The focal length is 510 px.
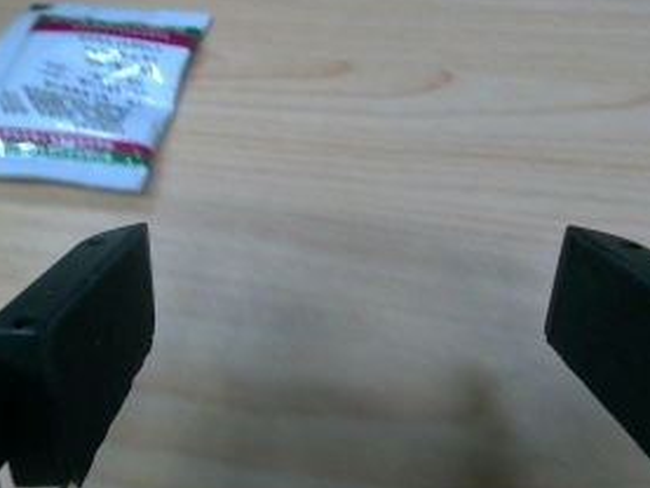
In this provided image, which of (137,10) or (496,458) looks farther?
(137,10)

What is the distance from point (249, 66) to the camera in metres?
0.172

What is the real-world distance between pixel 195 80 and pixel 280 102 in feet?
0.100

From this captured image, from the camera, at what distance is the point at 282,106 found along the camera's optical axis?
163 mm

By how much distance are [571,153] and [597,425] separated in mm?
78

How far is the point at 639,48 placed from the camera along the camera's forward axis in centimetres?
17.8

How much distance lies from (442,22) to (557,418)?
13.7cm

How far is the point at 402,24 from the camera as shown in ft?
0.602

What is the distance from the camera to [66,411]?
0.064 m

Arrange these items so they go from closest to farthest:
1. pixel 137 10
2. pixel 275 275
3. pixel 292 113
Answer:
1. pixel 275 275
2. pixel 292 113
3. pixel 137 10

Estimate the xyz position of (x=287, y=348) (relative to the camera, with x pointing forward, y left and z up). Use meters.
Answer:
(0.125, 0.009, -0.026)

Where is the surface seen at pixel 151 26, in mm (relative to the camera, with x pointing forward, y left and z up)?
(177, 62, 78)

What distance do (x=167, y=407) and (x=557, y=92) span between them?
0.150 m

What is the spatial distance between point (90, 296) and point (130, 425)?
0.058m

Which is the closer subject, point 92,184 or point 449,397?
point 449,397

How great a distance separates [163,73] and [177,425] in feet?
0.365

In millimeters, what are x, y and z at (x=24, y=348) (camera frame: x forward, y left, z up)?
(60, 36, -13)

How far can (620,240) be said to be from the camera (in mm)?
88

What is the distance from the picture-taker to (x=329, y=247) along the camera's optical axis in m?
0.139

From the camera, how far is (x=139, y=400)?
119mm

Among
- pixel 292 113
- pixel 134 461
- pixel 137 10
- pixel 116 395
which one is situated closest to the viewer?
pixel 116 395

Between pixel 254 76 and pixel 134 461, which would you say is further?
pixel 254 76

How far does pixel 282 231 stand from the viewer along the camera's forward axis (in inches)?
5.56
